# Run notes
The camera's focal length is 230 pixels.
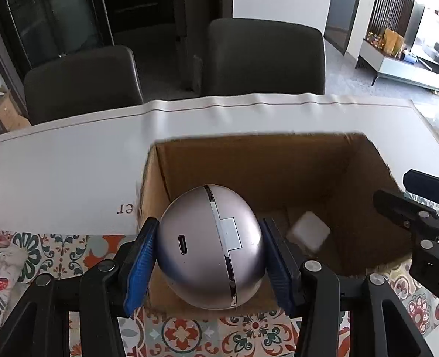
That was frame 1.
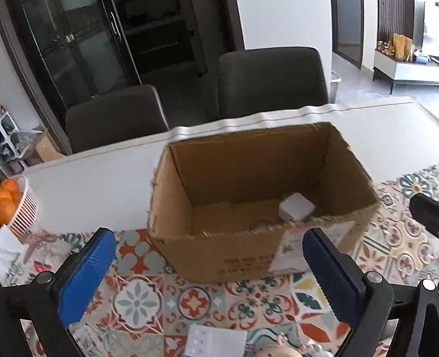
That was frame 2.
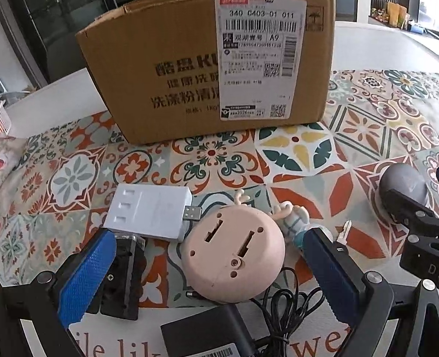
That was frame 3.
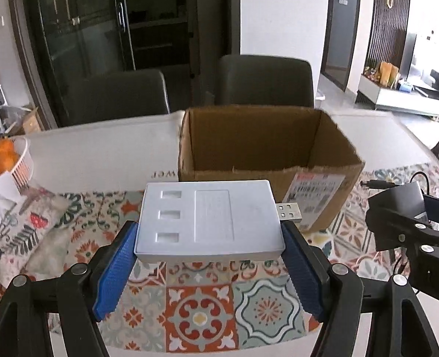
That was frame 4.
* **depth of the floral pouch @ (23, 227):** 28.5 centimeters
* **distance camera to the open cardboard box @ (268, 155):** 41.8 centimeters
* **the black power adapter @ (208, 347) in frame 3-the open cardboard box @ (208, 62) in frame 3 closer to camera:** the black power adapter
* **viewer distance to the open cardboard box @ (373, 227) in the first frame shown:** 20.6 centimeters
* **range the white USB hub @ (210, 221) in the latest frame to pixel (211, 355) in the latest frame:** 23.5 centimeters
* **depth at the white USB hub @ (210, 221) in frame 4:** 11.6 centimeters
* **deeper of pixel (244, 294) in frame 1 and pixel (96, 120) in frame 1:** pixel (96, 120) in frame 1
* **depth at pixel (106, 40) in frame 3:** 14.6 centimeters
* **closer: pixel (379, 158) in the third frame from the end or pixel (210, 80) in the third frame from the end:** pixel (379, 158) in the third frame from the end
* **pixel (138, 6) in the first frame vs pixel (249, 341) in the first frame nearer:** pixel (249, 341) in the first frame
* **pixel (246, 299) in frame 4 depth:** 28.6 centimeters
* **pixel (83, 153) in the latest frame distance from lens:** 52.0 centimeters
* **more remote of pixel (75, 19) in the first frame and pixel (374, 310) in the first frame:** pixel (75, 19) in the first frame
